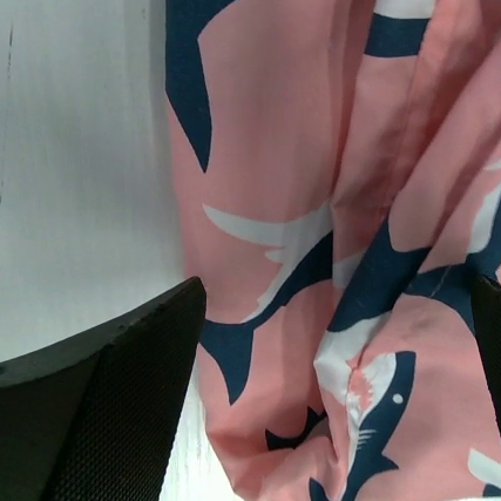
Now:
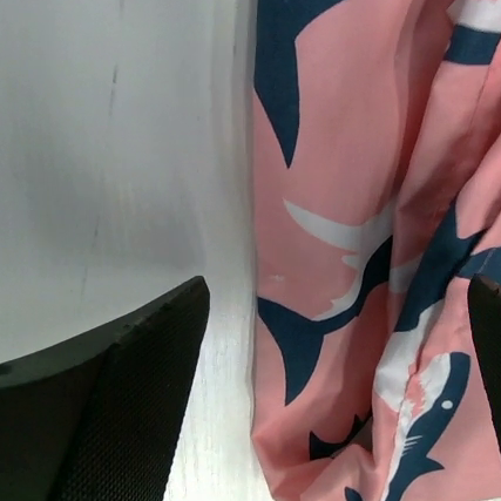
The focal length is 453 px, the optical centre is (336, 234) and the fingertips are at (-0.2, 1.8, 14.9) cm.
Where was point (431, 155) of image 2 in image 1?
[361, 153]
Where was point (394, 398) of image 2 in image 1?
[339, 390]
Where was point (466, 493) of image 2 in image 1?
[425, 494]
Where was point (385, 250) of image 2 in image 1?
[324, 244]
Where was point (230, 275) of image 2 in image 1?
[150, 264]
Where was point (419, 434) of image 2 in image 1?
[372, 428]
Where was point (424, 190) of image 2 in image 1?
[358, 187]
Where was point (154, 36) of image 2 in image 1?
out of view
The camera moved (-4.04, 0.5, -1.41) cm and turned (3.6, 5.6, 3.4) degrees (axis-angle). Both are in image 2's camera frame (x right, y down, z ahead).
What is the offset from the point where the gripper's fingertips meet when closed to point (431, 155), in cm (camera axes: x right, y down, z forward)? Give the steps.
Match in image 1: (361, 153)
Lens distortion: small
With the camera's turn undone = (361, 153) rotated by (-3.6, -5.6, -3.4) degrees = (313, 182)
Disparity in x = 313 − 431 = -118 px
Pixels from centre = 313 − 336 = -23 px
Depth = (focal length × move right − pixels from centre × move ahead) / disparity = (453 × (-4.04) − (-23) × (-1.41)) / (-118) = (-1830.12 − 32.43) / (-118) = -1862.55 / (-118) = 15.8 cm
Right of the camera = (x − centre x) × depth / focal length = (431 − 336) × 15.8 / 453 = 3.3 cm
Down from the camera = (y − centre y) × depth / focal length = (155 − 234) × 15.8 / 453 = -2.8 cm
From the fingertips = (right, down, depth) − fingertips = (3.3, -2.8, 15.8) − (-0.2, 1.8, 14.9) = (3.5, -4.6, 0.9) cm
Between the fingers? no
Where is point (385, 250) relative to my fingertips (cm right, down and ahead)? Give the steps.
Match in image 1: (324, 244)
Lens distortion: small
With the camera's turn undone = (324, 244) rotated by (-3.6, -5.6, -3.4) degrees = (281, 275)
Disparity in x = 281 − 385 = -104 px
Pixels from centre = 281 − 336 = -55 px
Depth = (focal length × move right − pixels from centre × move ahead) / disparity = (453 × (-4.04) − (-55) × (-1.41)) / (-104) = (-1830.12 − 77.55) / (-104) = -1907.67 / (-104) = 18.3 cm
Right of the camera = (x − centre x) × depth / focal length = (385 − 336) × 18.3 / 453 = 2.0 cm
Down from the camera = (y − centre y) × depth / focal length = (250 − 234) × 18.3 / 453 = 0.6 cm
From the fingertips = (right, down, depth) − fingertips = (2.0, 0.6, 18.3) − (-0.2, 1.8, 14.9) = (2.2, -1.2, 3.4) cm
Between the fingers? no
